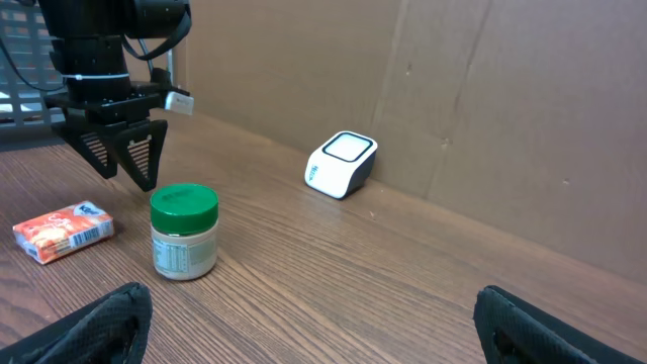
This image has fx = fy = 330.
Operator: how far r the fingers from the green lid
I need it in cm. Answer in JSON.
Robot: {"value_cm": 26.1}
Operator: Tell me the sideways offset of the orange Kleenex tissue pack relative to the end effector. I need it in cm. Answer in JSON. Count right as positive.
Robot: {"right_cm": -27.8}
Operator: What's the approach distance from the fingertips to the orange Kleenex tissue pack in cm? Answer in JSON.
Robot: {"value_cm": 22.0}
